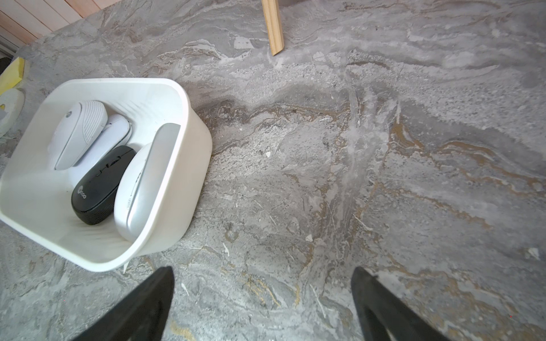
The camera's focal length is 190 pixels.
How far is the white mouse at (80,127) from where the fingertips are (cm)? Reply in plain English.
The gap from the gripper tips to the white mouse at (80,127) is around 28.0cm.
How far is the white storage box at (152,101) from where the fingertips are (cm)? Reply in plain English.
The gap from the gripper tips to the white storage box at (152,101) is around 22.3cm.
